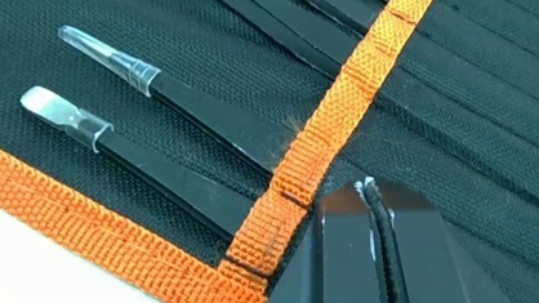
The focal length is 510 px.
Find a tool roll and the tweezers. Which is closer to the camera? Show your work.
Tool roll: pixel (491, 94), depth ≈ 12.5 cm
Tweezers: pixel (217, 205), depth ≈ 10.2 cm
Compare the depths: 10.2 < 12.5
Closer: tweezers
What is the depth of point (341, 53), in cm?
12.4
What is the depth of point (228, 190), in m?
0.105
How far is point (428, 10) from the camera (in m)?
0.142
